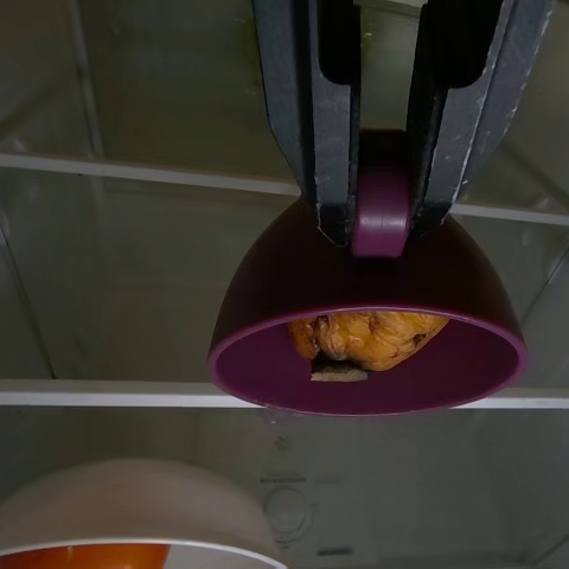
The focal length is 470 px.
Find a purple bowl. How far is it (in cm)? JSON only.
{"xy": [364, 285], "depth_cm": 10.8}
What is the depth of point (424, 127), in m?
0.074
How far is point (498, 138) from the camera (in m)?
0.073
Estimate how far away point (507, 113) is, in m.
0.070
